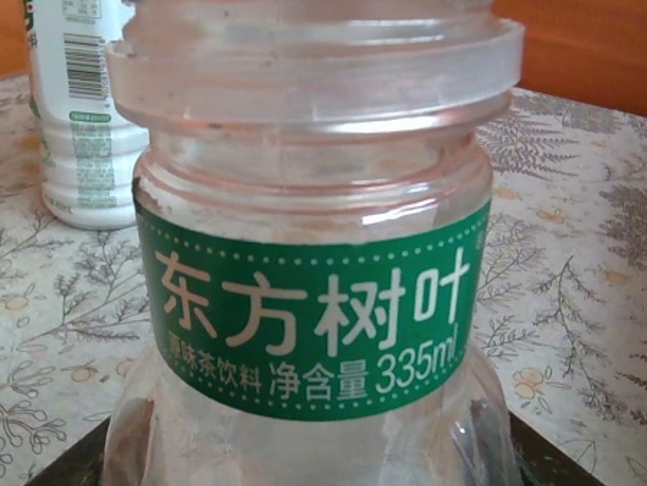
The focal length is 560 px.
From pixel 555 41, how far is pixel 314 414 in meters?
0.623

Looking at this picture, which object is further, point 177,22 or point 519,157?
point 519,157

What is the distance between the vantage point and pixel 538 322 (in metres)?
0.266

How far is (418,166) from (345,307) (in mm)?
18

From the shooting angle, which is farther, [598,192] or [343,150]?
[598,192]

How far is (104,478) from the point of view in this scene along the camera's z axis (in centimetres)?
7.5

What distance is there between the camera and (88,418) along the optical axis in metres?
0.193

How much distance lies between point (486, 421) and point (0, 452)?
16.5 centimetres

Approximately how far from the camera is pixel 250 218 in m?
0.063

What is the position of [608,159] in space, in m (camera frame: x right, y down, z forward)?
(0.225, -0.066, 0.449)

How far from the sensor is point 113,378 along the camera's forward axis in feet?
0.684

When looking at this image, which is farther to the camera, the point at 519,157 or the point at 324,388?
the point at 519,157

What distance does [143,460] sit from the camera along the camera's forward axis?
0.252 feet

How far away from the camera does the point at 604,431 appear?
21.5 cm

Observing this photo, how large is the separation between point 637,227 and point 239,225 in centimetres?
35.9

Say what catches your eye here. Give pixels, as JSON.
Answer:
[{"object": "small clear bottle", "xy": [314, 322]}]

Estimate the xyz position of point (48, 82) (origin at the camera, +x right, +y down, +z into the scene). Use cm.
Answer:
(-12.3, -7.2, 24.4)

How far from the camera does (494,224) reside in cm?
34.1
